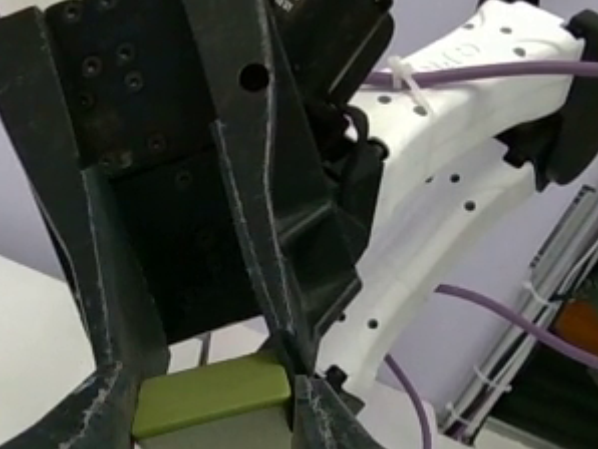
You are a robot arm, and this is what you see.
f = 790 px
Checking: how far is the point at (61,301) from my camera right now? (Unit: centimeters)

75.8 cm

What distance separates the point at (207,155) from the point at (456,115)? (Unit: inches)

9.2 in

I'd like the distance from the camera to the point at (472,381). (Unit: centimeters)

88.1 cm

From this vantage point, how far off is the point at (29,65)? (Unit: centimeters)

20.5 cm

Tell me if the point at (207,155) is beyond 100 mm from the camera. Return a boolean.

true

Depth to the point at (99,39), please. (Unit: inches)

8.7 in

